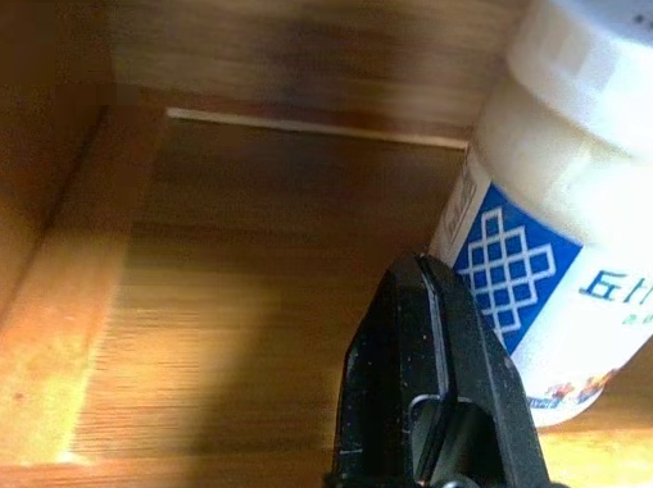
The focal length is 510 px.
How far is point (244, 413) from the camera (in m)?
0.115
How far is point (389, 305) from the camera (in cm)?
8.4
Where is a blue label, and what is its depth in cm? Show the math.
Location: (513, 260)
Opposite edges: (463, 243), (546, 299)
Size in pixels = √((546 − 463)² + (299 − 243)²) = 100 px
True size ≈ 1.9 cm
Distance from the camera = focal length × true size ÷ size in pixels = 510 × 1.9 ÷ 100 = 9.7 cm
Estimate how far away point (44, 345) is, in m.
0.122
